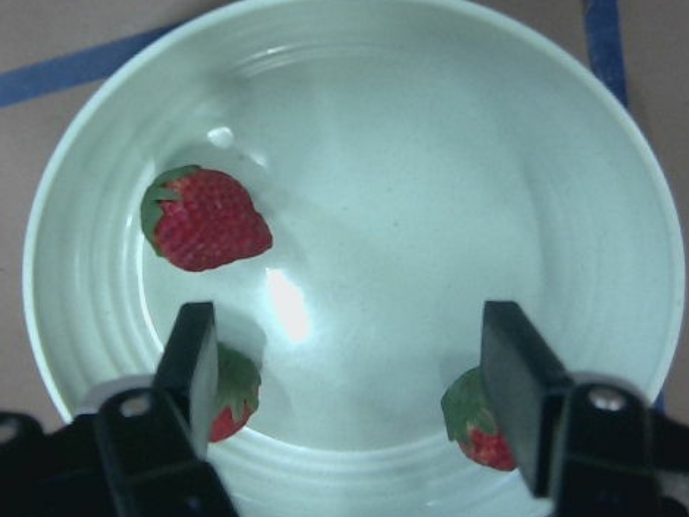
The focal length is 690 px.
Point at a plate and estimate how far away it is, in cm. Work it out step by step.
Pixel: (434, 163)
Edges: (25, 253), (682, 253)
Span in the image = 682 - 25 = 657 px
Actual span ≈ 19.0 cm
Depth = focal length · actual span / span in the image = 690 · 19.0 / 657 = 20.0 cm
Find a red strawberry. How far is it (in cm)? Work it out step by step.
Pixel: (203, 222)
Edges: (145, 232), (252, 201)
Span in the image = √((252 - 145)² + (232 - 201)²) = 111 px
Actual span ≈ 3.1 cm
Depth = focal length · actual span / span in the image = 690 · 3.1 / 111 = 19.3 cm
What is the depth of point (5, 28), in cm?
20.4
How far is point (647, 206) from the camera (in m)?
0.20
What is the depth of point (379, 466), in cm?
24.5
